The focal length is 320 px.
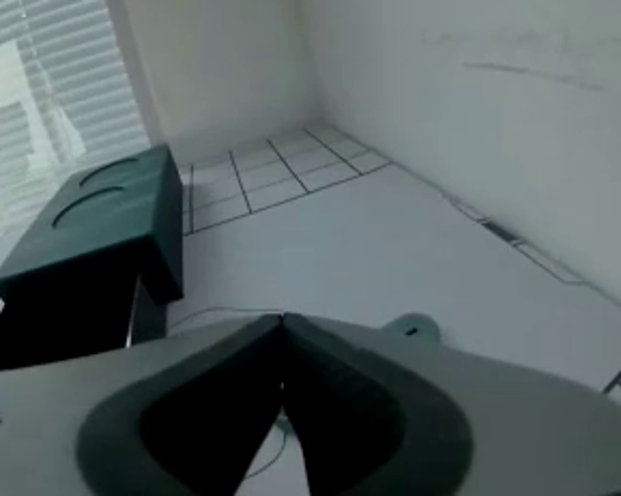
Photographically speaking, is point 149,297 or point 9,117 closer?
point 149,297

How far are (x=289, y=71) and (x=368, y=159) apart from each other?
229 millimetres

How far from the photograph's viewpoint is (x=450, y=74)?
0.771 feet

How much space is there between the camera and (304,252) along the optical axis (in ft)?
0.927

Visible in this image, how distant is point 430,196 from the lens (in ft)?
0.997

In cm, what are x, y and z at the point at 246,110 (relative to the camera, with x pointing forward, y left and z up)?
(49.2, 10.6, 22.4)

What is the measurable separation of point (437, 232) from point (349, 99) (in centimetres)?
25.4

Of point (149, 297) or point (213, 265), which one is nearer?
point (149, 297)

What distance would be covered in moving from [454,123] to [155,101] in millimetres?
430

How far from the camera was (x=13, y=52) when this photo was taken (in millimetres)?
330

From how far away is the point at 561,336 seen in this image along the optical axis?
0.170 metres

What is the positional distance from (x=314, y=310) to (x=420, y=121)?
211 mm

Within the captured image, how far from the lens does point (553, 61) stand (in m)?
0.151

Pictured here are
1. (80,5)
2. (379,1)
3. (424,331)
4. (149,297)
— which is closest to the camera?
(424,331)

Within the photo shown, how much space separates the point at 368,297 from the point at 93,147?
1.656ft

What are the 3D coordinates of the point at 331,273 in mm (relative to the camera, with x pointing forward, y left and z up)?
(257, -17, -20)

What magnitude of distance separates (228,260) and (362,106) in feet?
0.870

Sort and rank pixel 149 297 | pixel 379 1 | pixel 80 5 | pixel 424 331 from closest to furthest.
pixel 424 331 → pixel 149 297 → pixel 379 1 → pixel 80 5

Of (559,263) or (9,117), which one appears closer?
(559,263)

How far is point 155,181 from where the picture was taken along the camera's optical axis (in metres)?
0.293

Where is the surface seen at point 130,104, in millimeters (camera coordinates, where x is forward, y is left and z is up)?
(444, 297, 224)

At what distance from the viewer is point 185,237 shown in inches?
13.08

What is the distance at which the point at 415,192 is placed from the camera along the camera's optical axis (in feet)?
1.032
